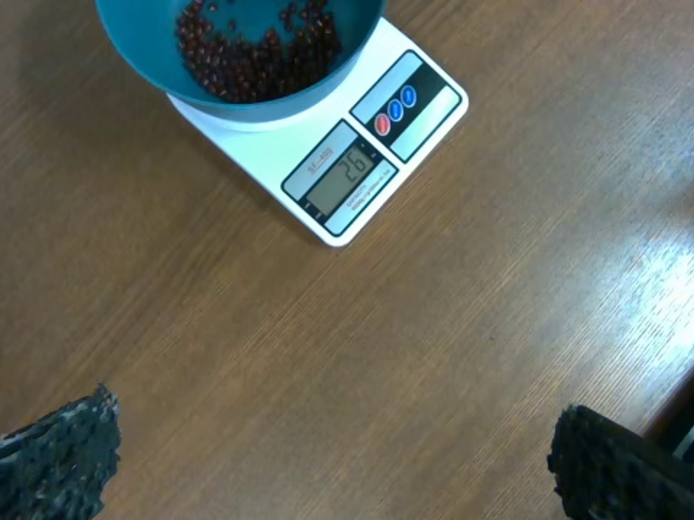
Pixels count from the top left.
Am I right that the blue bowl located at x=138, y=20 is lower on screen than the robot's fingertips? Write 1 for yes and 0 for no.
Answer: 0
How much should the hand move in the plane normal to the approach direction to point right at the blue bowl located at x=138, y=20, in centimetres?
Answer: Left: 12.8 centimetres, up: 7.9 centimetres
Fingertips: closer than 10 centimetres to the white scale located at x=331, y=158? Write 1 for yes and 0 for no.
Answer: 0
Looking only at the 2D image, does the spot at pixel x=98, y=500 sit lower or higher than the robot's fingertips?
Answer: Lower
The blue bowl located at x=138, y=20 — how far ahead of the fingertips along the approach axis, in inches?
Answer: Roughly 10.0 inches
